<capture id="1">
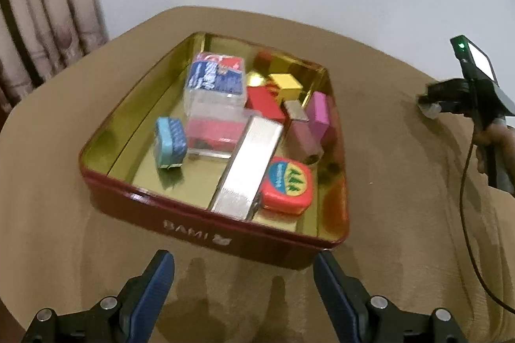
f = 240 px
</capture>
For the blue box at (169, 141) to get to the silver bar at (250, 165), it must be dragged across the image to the right.
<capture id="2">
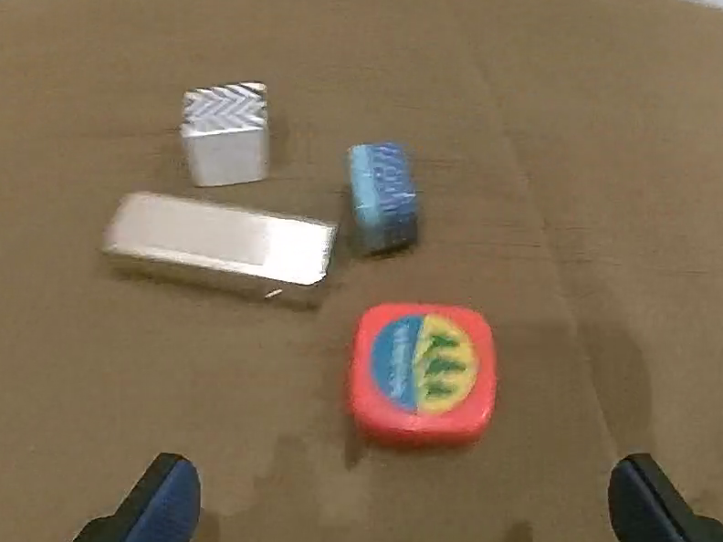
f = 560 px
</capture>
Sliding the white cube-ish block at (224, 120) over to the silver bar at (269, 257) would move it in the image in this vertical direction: down.
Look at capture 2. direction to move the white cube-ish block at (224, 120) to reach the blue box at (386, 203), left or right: right
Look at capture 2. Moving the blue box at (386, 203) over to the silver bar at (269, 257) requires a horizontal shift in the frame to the left.
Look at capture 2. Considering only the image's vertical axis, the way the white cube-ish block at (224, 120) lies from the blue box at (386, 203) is up.
